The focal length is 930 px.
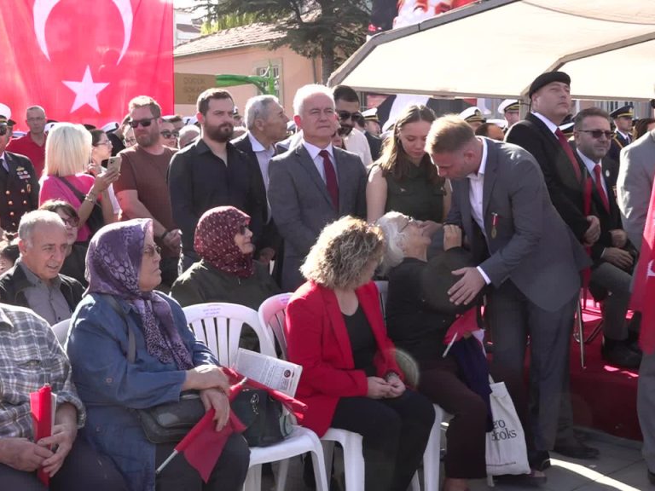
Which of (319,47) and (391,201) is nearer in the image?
(391,201)

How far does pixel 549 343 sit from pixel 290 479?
1.63m

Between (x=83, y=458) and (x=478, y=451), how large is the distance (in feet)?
6.49

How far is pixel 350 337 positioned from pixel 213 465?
1.04 meters

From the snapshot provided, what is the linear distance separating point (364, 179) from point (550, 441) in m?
1.90

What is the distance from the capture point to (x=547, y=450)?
5.16 m

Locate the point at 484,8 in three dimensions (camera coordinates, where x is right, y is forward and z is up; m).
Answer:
(1.00, 5.88, 1.50)

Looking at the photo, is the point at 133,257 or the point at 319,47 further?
the point at 319,47

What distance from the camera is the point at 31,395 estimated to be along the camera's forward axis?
3424 millimetres

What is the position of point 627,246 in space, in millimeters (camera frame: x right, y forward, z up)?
(2151, 6604, -9)

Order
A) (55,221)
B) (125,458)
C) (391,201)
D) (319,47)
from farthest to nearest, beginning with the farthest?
(319,47) → (391,201) → (55,221) → (125,458)

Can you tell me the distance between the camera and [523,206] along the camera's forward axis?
16.0 ft

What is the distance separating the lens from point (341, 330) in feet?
14.4

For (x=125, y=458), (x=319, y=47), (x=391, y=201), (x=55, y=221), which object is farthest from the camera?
(x=319, y=47)

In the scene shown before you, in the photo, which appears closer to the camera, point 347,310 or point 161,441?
point 161,441

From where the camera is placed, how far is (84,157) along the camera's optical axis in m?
6.21

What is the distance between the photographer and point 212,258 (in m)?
4.76

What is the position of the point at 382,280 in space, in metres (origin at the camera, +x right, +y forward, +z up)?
(0.32, 5.38, -0.20)

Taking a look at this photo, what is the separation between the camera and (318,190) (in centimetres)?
549

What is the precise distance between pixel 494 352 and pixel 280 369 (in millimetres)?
1614

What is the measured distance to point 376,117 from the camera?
11.9 metres

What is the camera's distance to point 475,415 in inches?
179

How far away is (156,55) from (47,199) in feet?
13.2
